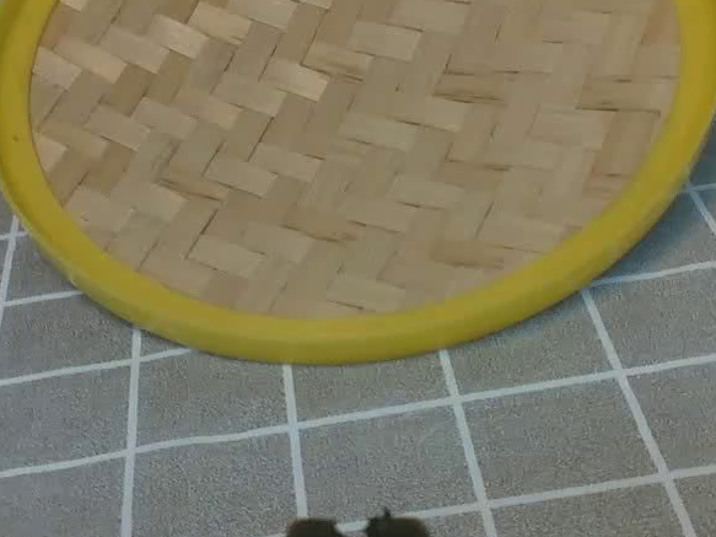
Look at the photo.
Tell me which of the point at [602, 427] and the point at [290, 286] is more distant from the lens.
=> The point at [290, 286]
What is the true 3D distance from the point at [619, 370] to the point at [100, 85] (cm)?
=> 21.2 cm
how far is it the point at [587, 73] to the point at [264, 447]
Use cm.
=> 17.2 cm
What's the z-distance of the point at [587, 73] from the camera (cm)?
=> 38.0 cm
